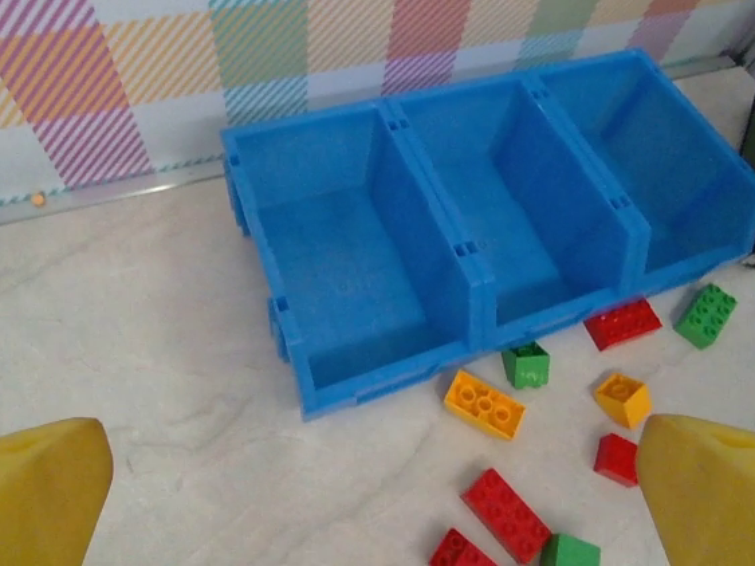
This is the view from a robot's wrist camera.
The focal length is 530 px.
Would it be wrong to say the gripper is to the right of the red lego at x=507, y=518 in the wrist camera image?
Answer: yes
If the red lego at x=507, y=518 were slid sideways to the nearer side edge of the photo, which edge would it reach, left or right?
Answer: right
